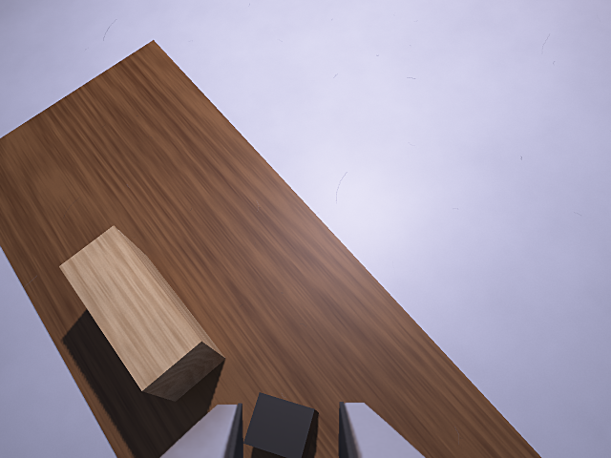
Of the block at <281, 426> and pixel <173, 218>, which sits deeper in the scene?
The more distant is pixel <173, 218>.

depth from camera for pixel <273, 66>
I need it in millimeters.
466 millimeters from the camera.

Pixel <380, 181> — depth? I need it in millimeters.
Maybe 404 millimeters.

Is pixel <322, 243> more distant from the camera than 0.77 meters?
No

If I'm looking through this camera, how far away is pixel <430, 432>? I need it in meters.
The depth is 0.324 meters.

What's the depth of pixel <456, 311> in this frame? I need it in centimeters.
It's roughly 35.5 centimeters from the lens.

